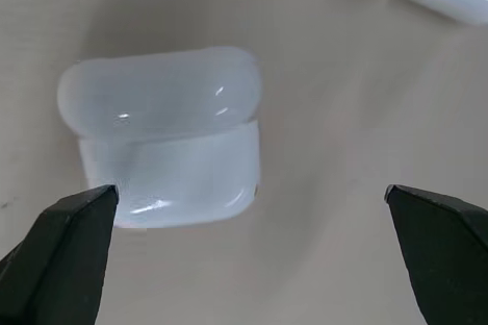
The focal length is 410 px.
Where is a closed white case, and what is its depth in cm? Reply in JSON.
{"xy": [161, 142], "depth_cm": 10.0}
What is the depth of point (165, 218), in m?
0.108
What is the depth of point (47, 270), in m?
0.064
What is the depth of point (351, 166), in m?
0.131
